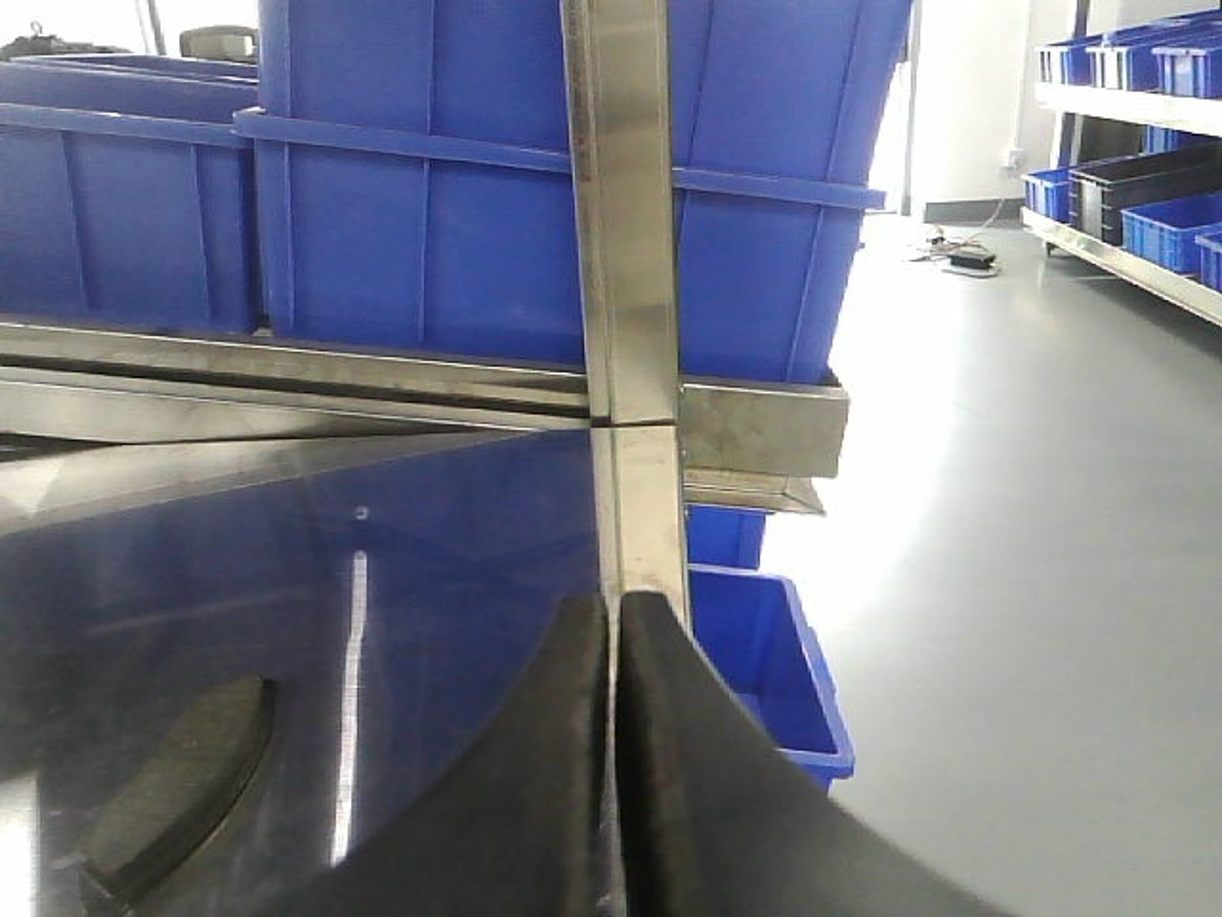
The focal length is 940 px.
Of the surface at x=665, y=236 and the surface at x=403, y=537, the surface at x=665, y=236 is higher.
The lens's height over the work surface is 0.244 m.
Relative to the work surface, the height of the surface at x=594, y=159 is 0.181 m.
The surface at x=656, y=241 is 0.129 m above the work surface.
